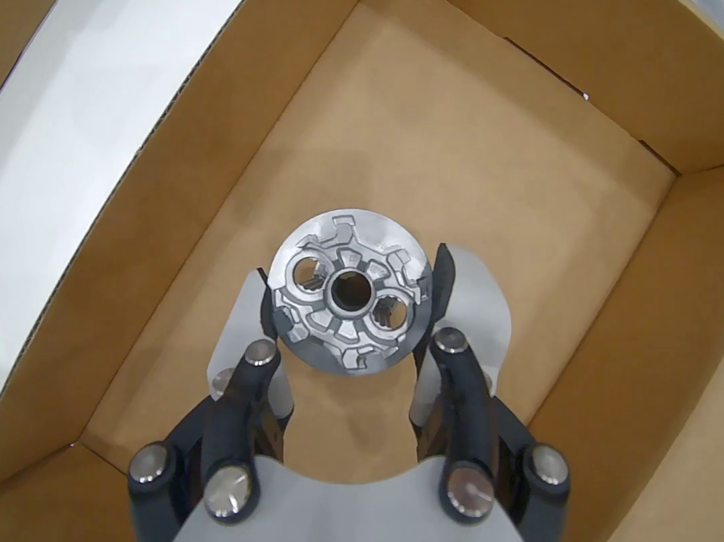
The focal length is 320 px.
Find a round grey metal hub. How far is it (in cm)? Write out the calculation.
Pixel: (347, 293)
Opposite edges: (349, 209), (349, 374)
Apparent size = 374 - 209 = 165 px
Real size ≈ 5.5 cm
Depth = focal length · real size / apparent size = 320 · 5.5 / 165 = 10.7 cm
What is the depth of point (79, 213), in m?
0.164
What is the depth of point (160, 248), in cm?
13.7
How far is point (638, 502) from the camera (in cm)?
11.8
